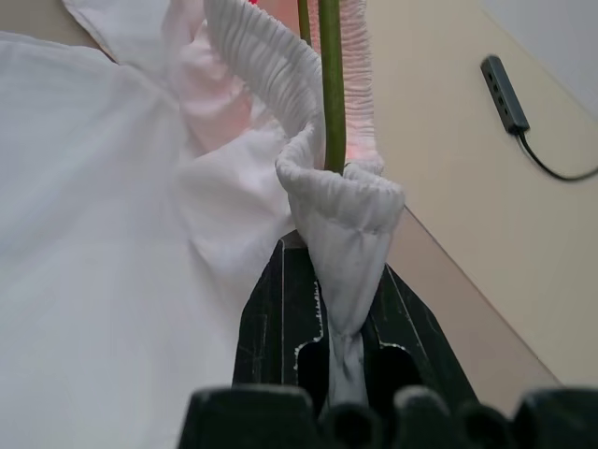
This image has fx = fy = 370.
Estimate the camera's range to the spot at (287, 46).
Roughly 96 millimetres.
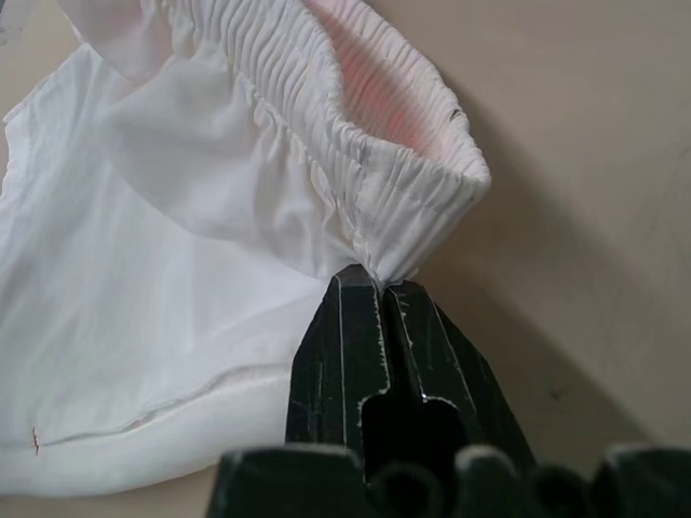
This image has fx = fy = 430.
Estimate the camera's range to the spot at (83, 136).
Roughly 204 millimetres.
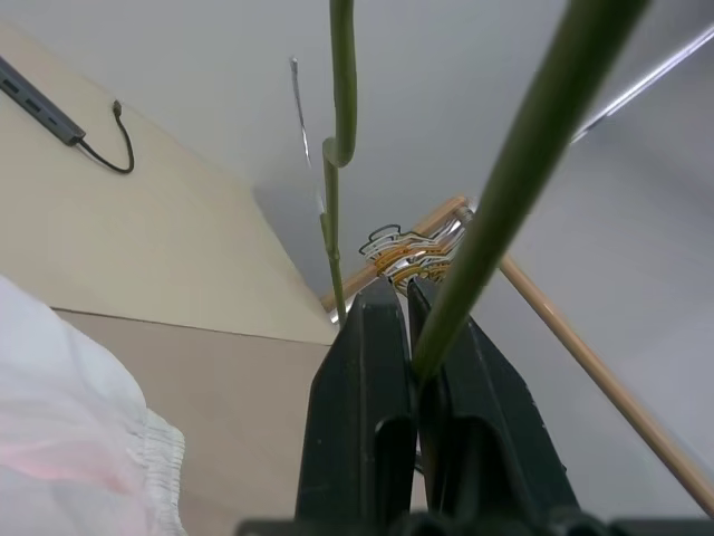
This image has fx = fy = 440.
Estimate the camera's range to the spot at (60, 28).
Roughly 493 millimetres.
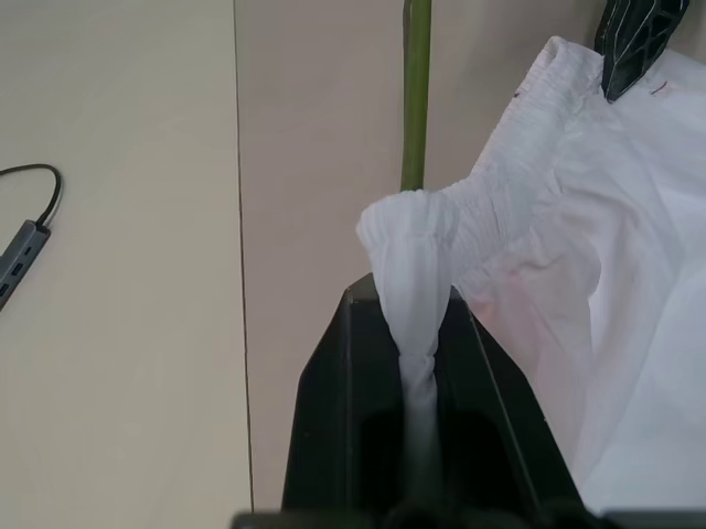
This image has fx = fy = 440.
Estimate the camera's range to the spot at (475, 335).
Roughly 66 millimetres.
